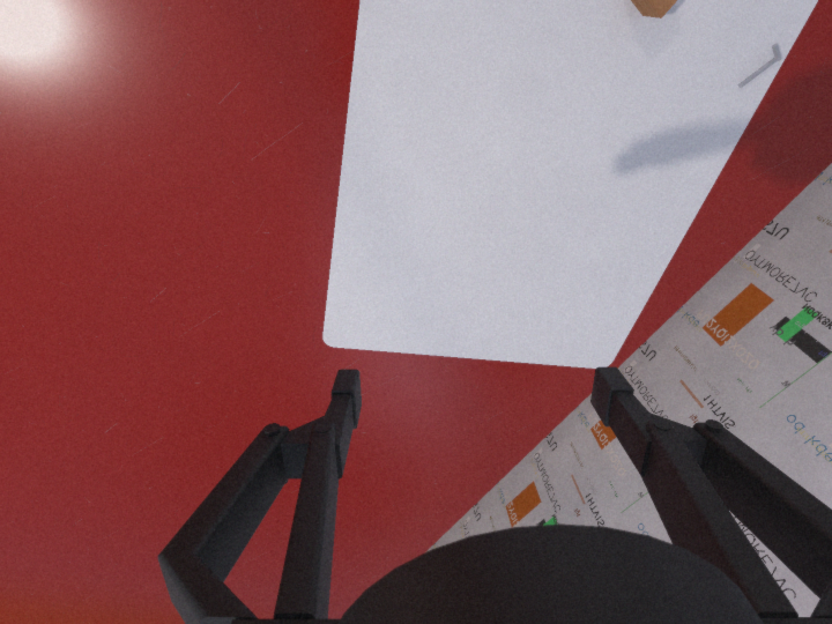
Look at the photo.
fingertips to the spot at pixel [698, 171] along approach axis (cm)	29.6
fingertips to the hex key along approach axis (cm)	27.6
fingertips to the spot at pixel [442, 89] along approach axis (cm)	25.2
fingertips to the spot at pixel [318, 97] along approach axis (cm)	24.2
